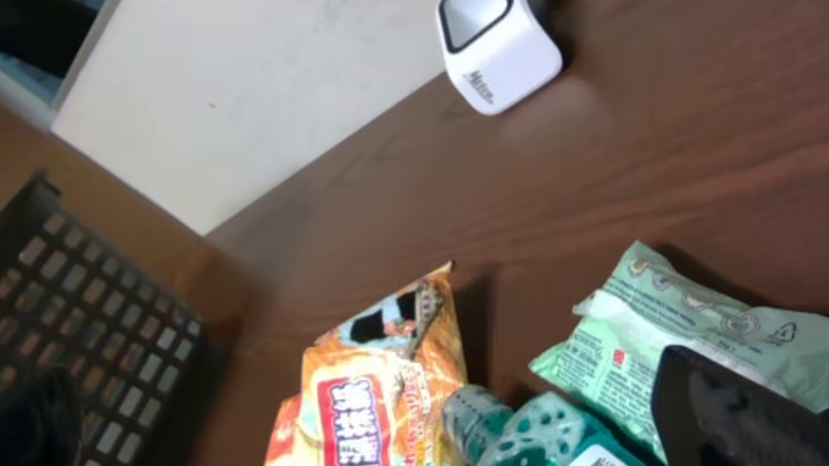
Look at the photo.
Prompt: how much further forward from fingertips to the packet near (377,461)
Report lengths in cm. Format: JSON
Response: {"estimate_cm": 14.9}

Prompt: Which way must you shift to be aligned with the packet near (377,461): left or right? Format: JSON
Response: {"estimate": "right"}

